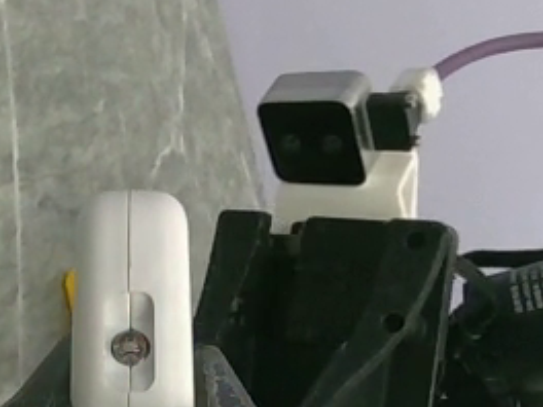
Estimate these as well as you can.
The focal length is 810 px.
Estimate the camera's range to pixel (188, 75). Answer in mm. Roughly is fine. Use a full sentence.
Along the camera's viewing axis, pixel (188, 75) is 671 millimeters out.
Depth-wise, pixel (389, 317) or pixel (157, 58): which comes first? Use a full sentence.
In the comparison between pixel (389, 317) and pixel (157, 58), the closer to the camera is pixel (389, 317).
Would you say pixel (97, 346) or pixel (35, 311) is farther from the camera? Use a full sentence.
Of pixel (97, 346) and pixel (35, 311), the more distant from the viewpoint is pixel (35, 311).
